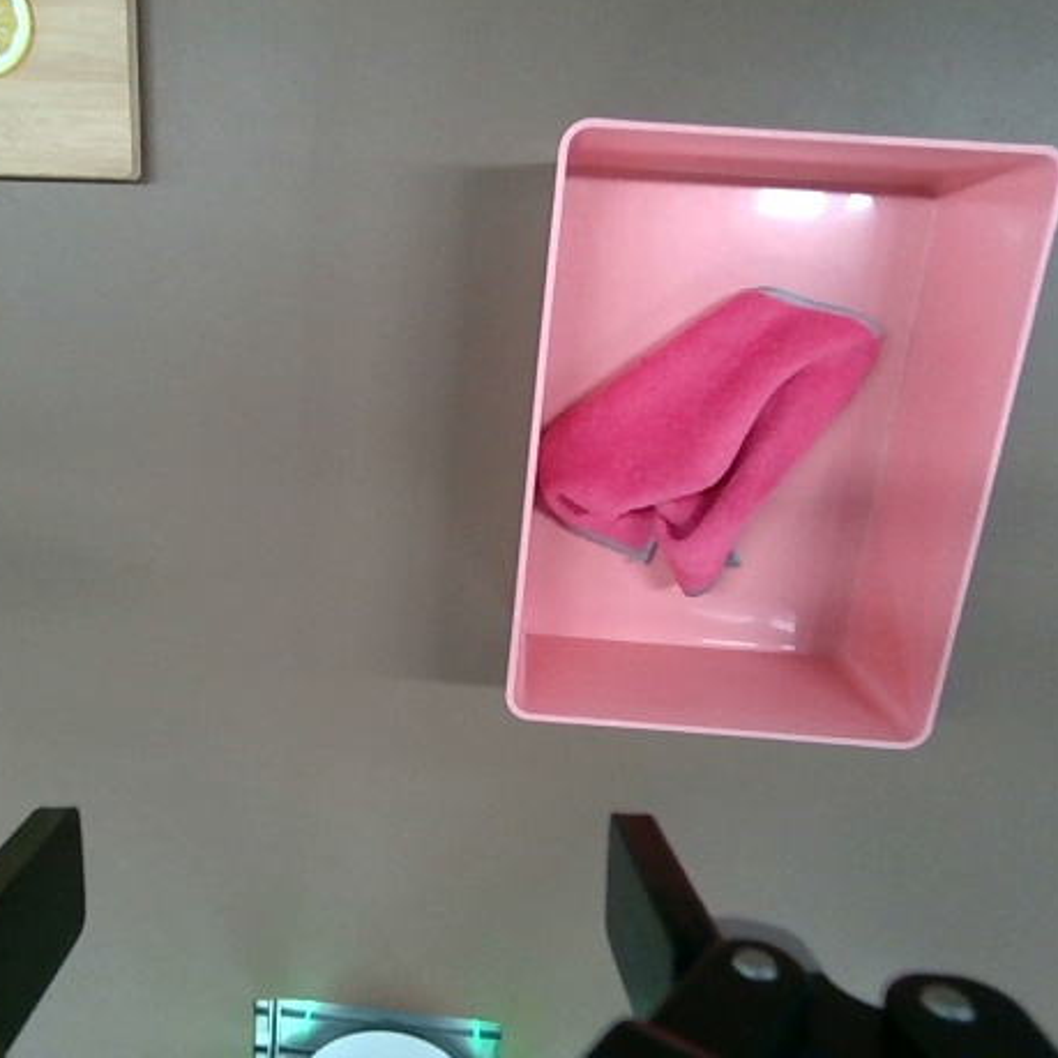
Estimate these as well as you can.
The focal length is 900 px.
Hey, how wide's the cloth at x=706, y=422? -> About 11.3 cm
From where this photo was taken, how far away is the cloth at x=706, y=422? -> About 52.6 cm
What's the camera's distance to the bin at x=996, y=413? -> About 45.8 cm
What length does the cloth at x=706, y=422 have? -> About 18.1 cm
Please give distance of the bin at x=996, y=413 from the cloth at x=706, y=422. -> About 14.6 cm
